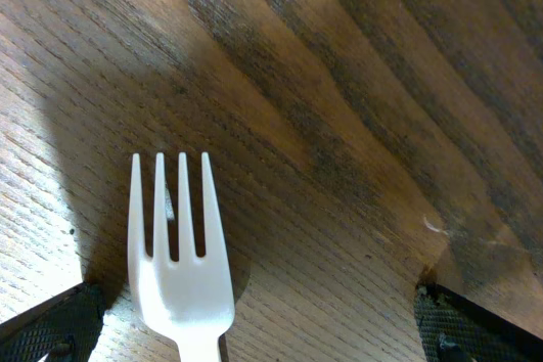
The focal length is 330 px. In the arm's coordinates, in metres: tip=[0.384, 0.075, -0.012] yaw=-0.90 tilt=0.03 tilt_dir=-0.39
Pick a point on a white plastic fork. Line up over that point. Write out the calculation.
White plastic fork: at (182, 291)
Going straight down, the gripper lands at: (253, 297)
Gap right in the image ≈ -0.018 m
Gap up in the image ≈ 0.009 m
Image right, in the arm's axes = (cos(yaw), sin(yaw)) = (cos(-0.90), sin(-0.90)) = (0.622, -0.783)
Image up, in the arm's axes = (-sin(yaw), cos(yaw)) = (0.783, 0.622)
Move = gap right × image right + gap up × image up = -0.018 × (0.622, -0.783) + 0.009 × (0.783, 0.622) = (-0.004, 0.020) m
Target = tip + move = (0.384, 0.075) + (-0.004, 0.020) = (0.380, 0.095) m
Length of the move = √((-0.004)² + 0.020²) = 0.02040 m
Lined up before the move (within 0.02 m)? 0.02040 ≥ 0.02, so no
